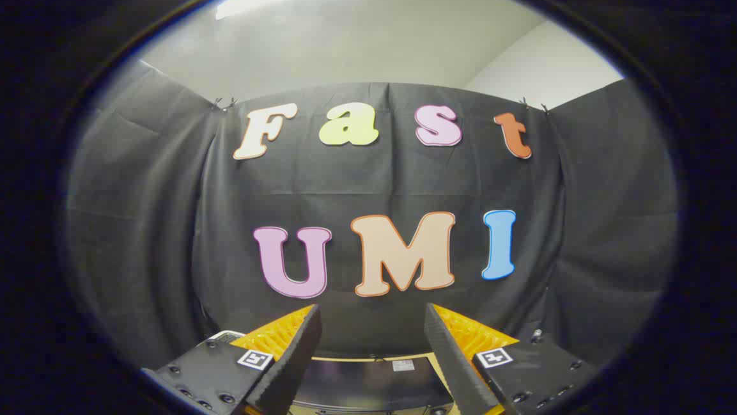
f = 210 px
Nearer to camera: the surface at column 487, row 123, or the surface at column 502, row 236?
surface at column 502, row 236

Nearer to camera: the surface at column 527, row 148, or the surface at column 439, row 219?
surface at column 439, row 219

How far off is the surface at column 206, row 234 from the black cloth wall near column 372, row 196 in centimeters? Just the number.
71.4

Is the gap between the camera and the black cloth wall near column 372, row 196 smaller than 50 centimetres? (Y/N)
N

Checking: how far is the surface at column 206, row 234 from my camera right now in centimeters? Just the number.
67.7

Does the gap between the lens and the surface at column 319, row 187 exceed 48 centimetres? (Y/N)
Y

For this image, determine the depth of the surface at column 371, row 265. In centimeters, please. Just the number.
63.9

